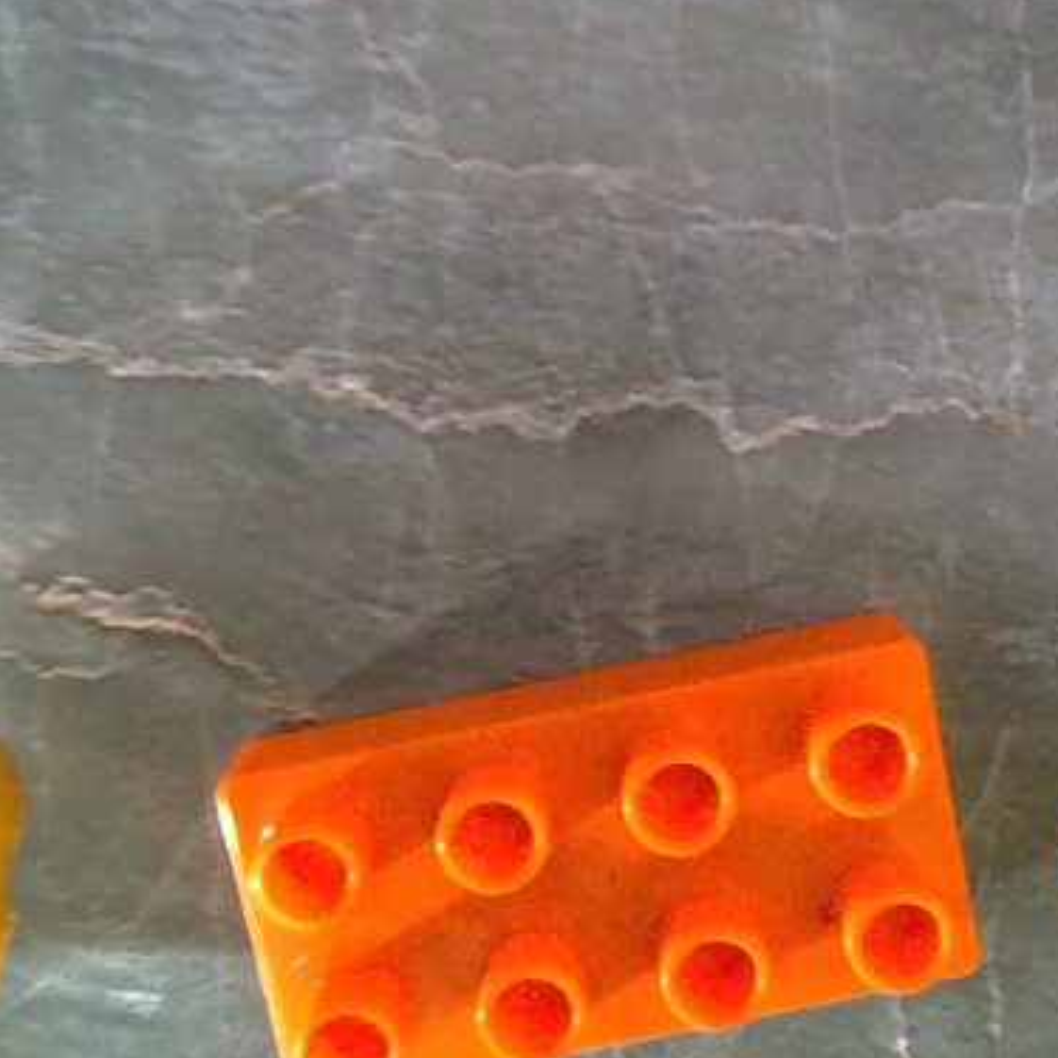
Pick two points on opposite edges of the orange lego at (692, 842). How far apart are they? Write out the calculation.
Physical size ≈ 6.1 cm
Opposite edges: (253, 933), (945, 791)
Apparent size = √((945 - 253)² + (933 - 791)²) = 706 px
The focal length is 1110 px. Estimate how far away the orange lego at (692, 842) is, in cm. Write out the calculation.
Distance = focal length × physical size / apparent size = 1110 × 6.1 / 706 = 9.6 cm
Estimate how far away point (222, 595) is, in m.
0.105
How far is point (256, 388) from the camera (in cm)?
10.4
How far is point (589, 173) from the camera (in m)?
0.102
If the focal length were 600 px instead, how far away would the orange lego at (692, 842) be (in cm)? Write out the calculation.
Distance = focal length × physical size / apparent size = 600 × 6.1 / 706 = 5.2 cm
